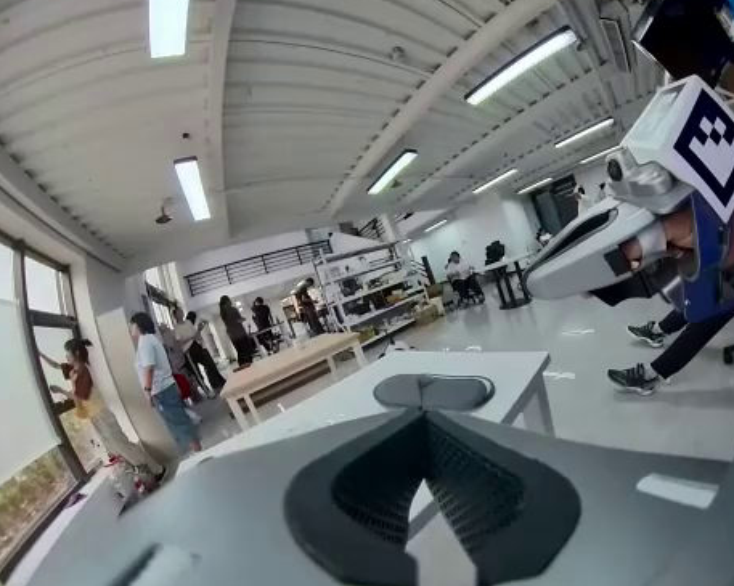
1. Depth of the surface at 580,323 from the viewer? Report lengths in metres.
1.944 metres
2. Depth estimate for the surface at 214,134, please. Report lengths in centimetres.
181.0 centimetres
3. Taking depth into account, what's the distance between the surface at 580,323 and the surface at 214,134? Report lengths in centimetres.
402.3 centimetres
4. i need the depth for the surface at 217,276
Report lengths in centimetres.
505.5 centimetres
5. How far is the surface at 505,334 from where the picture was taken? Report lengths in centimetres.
262.9 centimetres
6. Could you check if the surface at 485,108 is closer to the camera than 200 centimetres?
no
